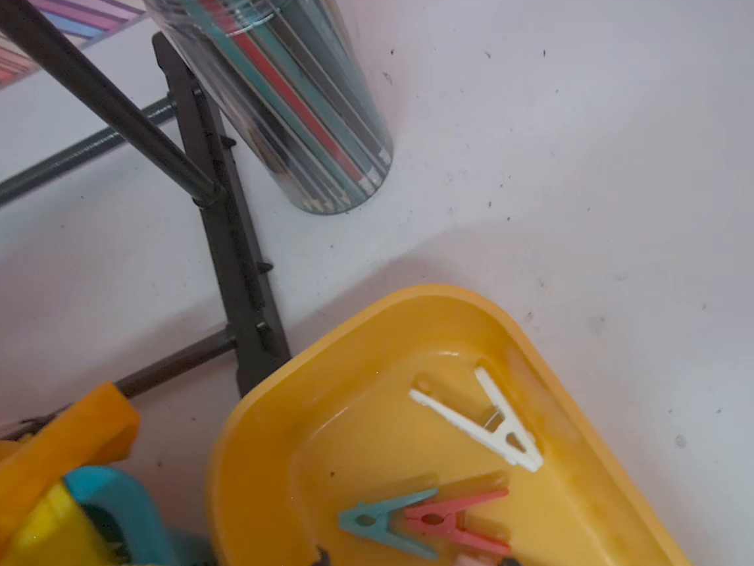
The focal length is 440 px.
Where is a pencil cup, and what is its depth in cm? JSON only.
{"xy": [285, 74], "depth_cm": 20.6}
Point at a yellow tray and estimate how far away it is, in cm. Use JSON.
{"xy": [584, 465], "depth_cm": 21.1}
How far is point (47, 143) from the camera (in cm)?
37.2
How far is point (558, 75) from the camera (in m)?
0.308
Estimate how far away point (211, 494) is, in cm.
20.1
